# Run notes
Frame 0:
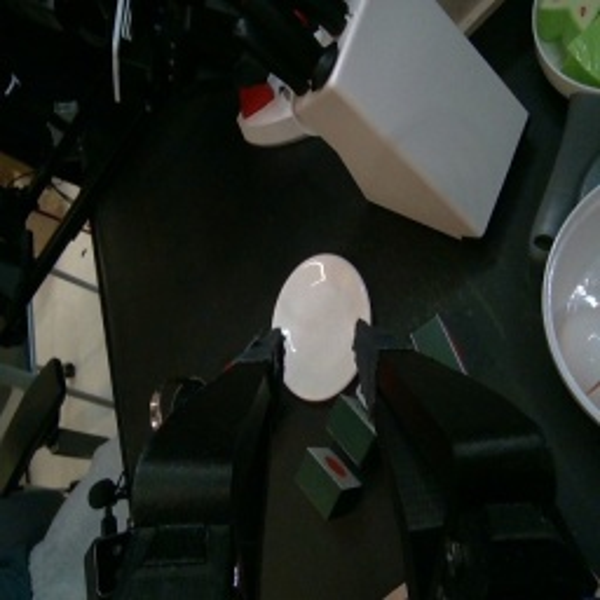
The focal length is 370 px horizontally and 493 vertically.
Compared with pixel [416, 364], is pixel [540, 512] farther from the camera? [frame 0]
no
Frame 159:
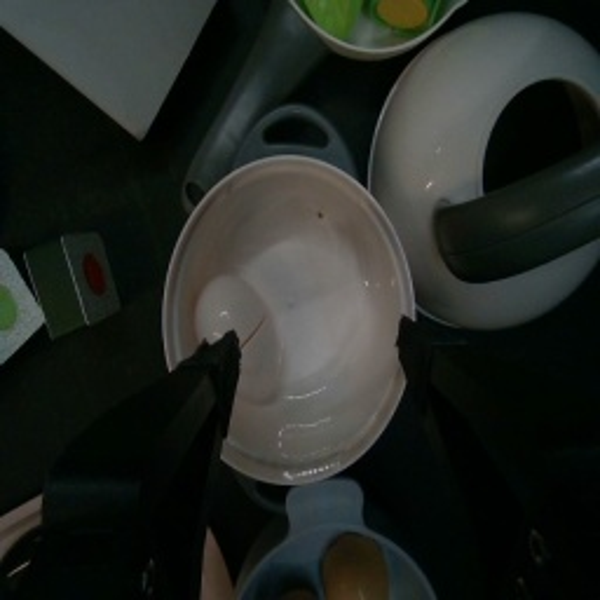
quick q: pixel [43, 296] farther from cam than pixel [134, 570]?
yes
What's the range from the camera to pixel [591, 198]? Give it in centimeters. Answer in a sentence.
I'd say 11.5 cm.
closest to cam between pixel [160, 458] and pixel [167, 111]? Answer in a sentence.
That would be pixel [160, 458].
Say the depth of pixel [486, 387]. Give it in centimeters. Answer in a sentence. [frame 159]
It's 9.0 cm away.
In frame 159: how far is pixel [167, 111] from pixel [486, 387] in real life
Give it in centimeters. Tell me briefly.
Around 20.7 cm, point to point.
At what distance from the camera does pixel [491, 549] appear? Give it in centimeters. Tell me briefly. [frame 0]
Approximately 6.6 cm.
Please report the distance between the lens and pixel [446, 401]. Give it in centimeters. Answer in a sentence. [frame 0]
Pixel [446, 401] sits about 8.5 cm away.
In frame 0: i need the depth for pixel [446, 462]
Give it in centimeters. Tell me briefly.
Depth: 7.5 cm.
